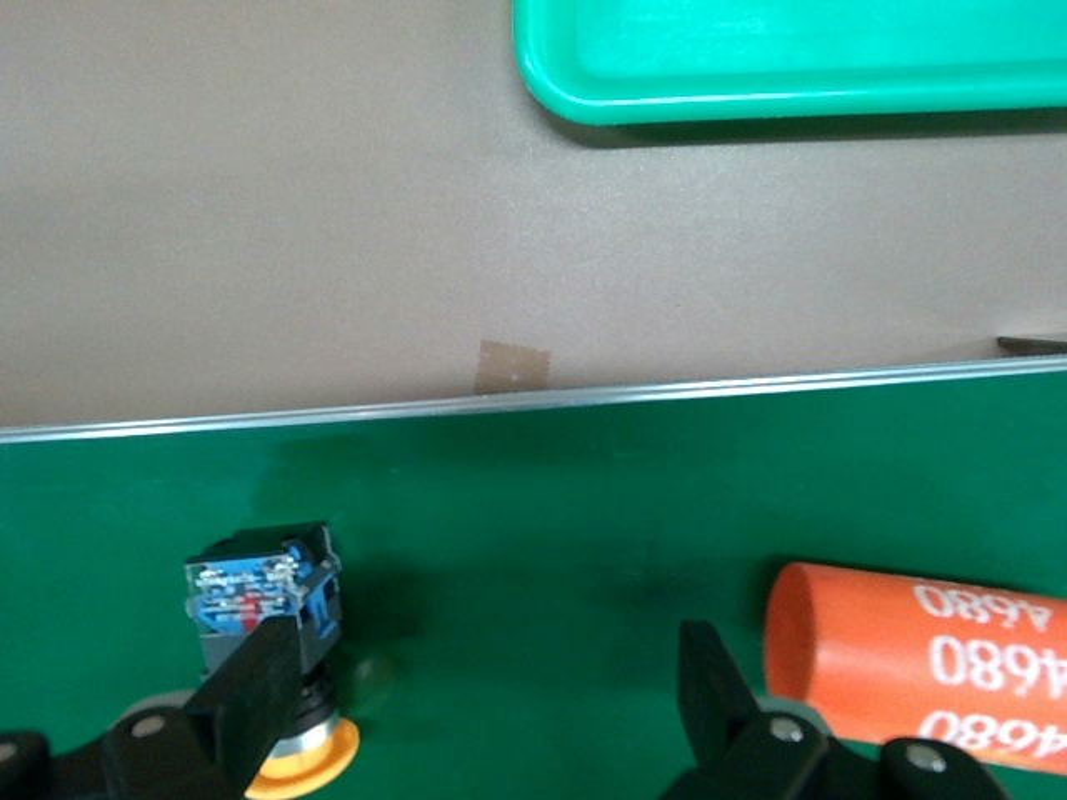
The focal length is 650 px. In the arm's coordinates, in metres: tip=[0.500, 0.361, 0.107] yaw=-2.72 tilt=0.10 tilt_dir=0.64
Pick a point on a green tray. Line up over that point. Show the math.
Green tray: at (609, 62)
Where the gripper would land: (516, 570)
Offset right in the picture ≈ 0.031 m
Offset up in the picture ≈ 0.174 m
Picture right, in the arm's axes = (cos(yaw), sin(yaw)) = (cos(-2.72), sin(-2.72)) = (-0.912, -0.409)
Picture up, in the arm's axes = (-sin(yaw), cos(yaw)) = (0.409, -0.912)
Move = offset right · picture right + offset up · picture up = 0.031 · (-0.912, -0.409) + 0.174 · (0.409, -0.912) = (0.043, -0.171) m
New position = tip + move = (0.500, 0.361) + (0.043, -0.171) = (0.543, 0.190) m
Length of the move = √(0.043² + (-0.171)²) = 0.176 m
Lined up already (within 0.02 m)? 0.176 ≥ 0.02, so no
